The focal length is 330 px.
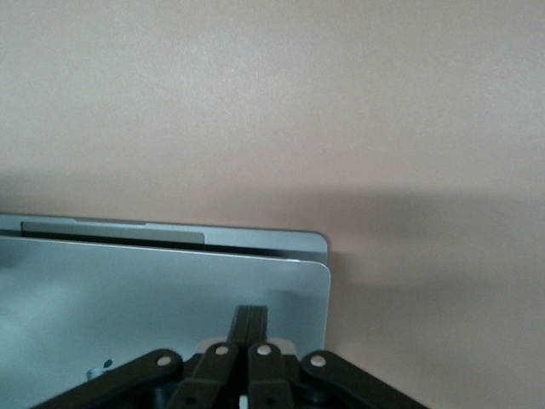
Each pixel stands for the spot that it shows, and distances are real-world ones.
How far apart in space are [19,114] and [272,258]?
20.4 centimetres

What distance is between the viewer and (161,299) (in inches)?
9.23

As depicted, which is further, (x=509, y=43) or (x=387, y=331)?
(x=387, y=331)

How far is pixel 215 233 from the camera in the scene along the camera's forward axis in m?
0.225

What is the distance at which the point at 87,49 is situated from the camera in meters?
0.218

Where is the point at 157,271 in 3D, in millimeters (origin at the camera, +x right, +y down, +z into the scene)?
(-82, 46, 230)

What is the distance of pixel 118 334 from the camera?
0.794 feet

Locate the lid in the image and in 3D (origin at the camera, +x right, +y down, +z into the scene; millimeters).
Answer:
(129, 290), at (-104, 61, 235)

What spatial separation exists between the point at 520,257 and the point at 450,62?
138mm

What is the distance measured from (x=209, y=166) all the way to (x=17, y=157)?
5.55 inches

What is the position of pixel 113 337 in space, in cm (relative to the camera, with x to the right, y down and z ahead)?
(-12.0, 9.8, 24.3)

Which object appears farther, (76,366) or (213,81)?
(76,366)

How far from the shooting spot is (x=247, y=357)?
0.382ft

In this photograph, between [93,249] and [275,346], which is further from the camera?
[93,249]

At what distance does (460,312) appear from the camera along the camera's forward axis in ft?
0.757

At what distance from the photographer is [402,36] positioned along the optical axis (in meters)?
0.202

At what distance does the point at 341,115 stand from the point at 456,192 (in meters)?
0.091

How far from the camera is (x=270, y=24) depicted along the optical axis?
0.206m
